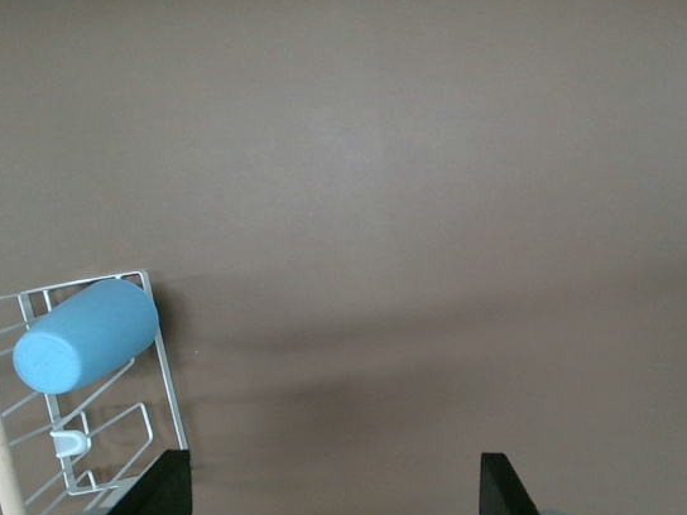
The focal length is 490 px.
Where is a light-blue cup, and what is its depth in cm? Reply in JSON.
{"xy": [102, 326], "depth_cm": 39.9}
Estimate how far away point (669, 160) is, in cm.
51.7
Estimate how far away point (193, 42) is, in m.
0.491
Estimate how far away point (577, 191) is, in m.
0.519
